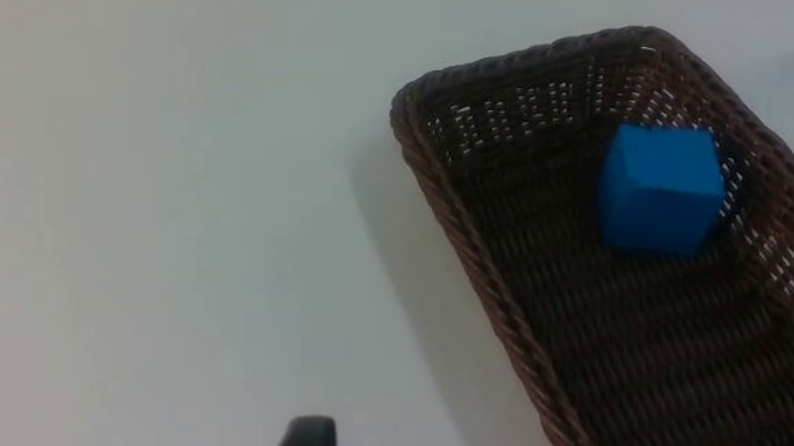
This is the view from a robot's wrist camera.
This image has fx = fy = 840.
### Can I get the width of the blue cube @ (659, 187)?
2.8 in

### Quick one: the basket @ (519, 61) or the blue cube @ (659, 187), which is farther out from the camera?
the basket

### how far the blue cube @ (659, 187) from the basket @ (519, 61)
4.9 in

